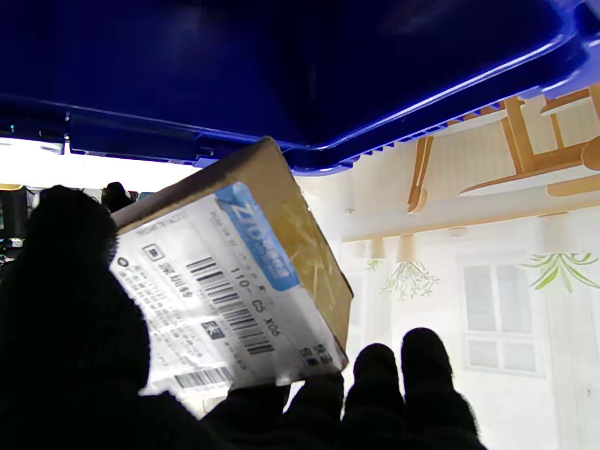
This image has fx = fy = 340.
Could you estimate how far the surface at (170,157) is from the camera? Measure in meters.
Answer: Around 0.209m.
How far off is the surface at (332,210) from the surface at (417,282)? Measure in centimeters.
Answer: It's about 22.8cm.
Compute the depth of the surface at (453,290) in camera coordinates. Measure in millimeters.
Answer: Maybe 535mm.
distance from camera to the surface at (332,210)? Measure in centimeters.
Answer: 71.6cm from the camera.
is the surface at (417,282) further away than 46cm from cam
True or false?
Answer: true
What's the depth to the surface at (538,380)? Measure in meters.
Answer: 0.442m or so.
